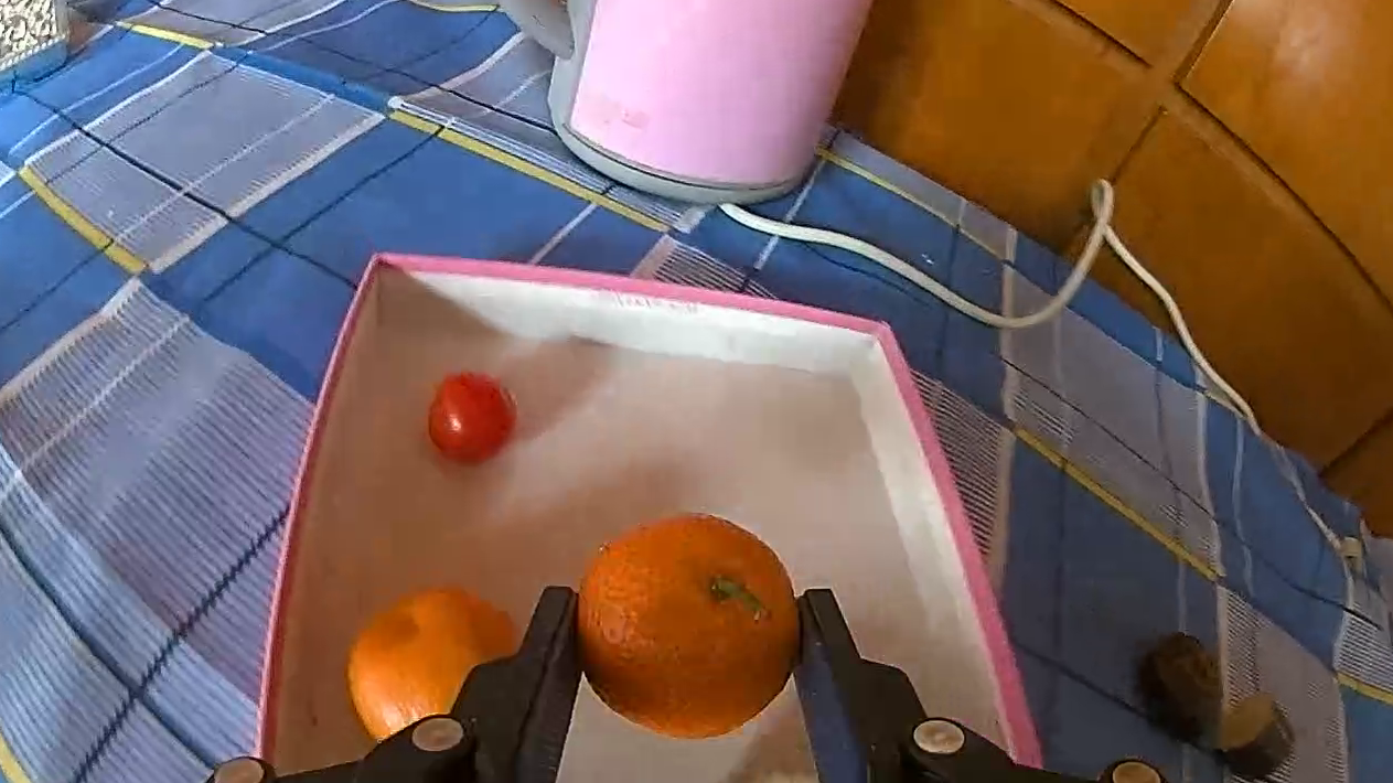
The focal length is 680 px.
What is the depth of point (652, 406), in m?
0.230
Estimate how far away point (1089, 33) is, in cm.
33.6
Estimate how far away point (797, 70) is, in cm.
27.9
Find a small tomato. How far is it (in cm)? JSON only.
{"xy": [471, 417], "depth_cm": 18.4}
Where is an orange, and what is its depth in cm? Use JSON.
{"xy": [688, 626], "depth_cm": 9.9}
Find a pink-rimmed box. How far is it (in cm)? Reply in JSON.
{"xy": [945, 475], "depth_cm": 21.4}
